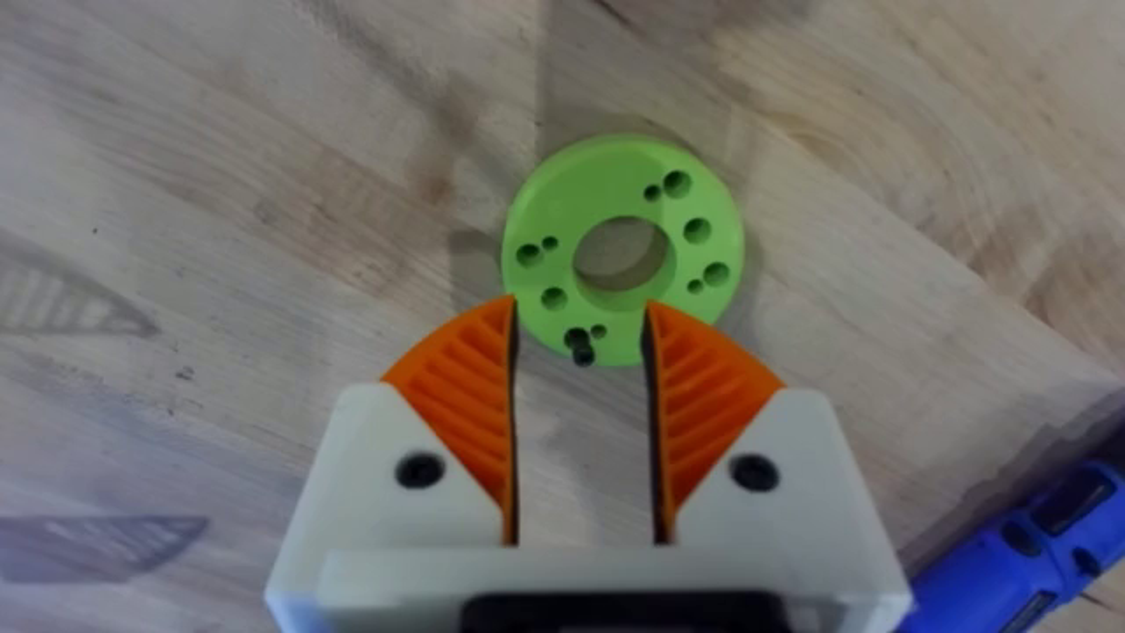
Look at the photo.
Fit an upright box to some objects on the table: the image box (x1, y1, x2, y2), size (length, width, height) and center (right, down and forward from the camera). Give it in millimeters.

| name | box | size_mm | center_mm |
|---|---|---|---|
| green plastic ring | [501, 135, 745, 366] | [86, 83, 21] | [21, -27, 243] |

